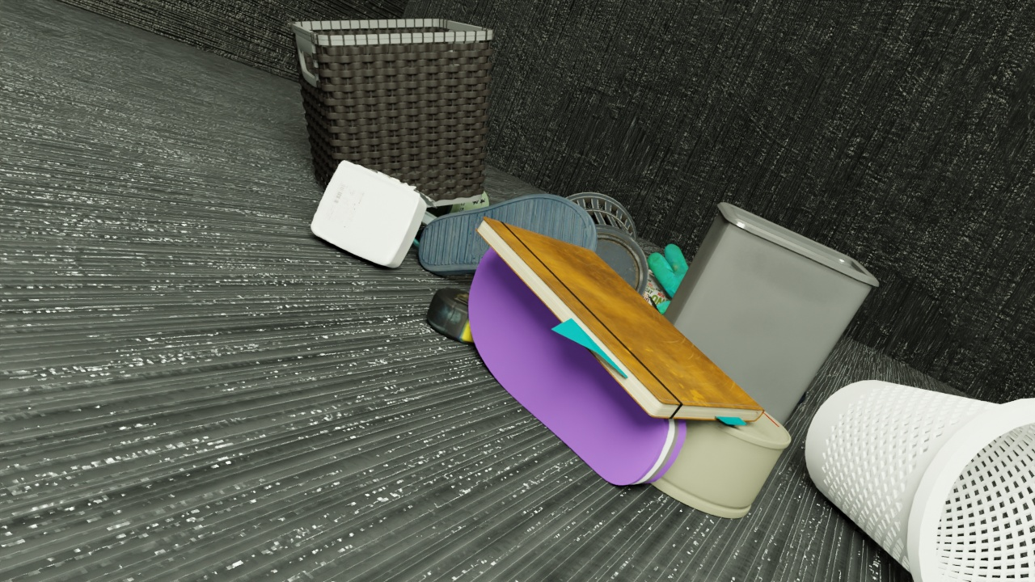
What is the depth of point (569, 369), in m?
0.610
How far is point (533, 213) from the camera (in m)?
0.867
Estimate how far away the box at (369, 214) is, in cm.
90.4
